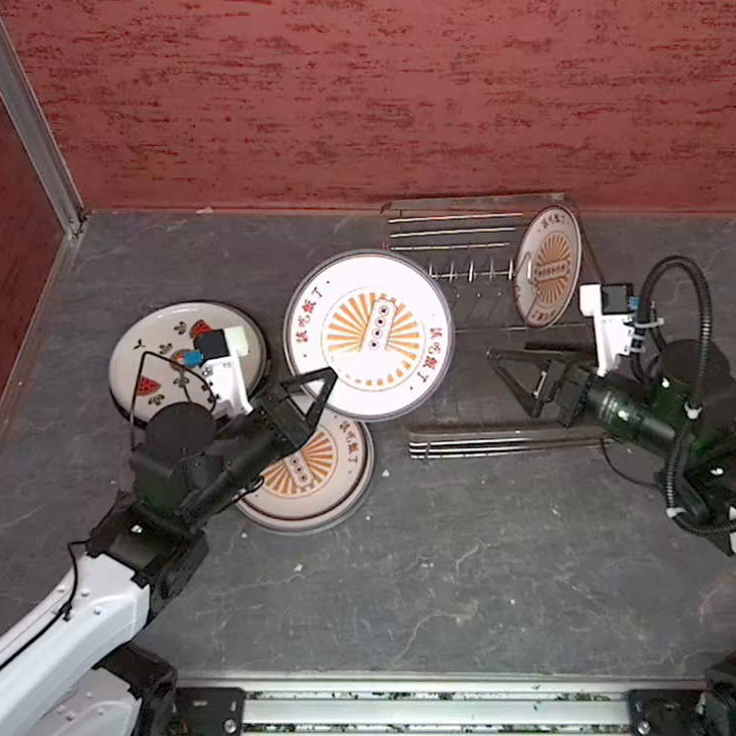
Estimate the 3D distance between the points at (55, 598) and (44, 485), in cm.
44.3
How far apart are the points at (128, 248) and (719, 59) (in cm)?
96.4
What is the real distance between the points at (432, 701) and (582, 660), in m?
0.172
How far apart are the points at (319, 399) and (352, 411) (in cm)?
3.8
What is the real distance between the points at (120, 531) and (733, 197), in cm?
112.6
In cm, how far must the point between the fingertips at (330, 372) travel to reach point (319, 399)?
3.9
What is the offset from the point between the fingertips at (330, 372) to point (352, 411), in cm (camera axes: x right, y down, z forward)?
2.4, 3.8, -1.8
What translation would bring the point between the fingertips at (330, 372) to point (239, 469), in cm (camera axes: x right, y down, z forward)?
-7.6, 7.7, -10.1
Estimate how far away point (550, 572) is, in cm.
86.5
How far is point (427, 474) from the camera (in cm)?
94.2
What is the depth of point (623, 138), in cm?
116.2
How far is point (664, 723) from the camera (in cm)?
75.3
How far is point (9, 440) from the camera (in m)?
0.987
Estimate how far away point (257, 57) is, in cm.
103.8
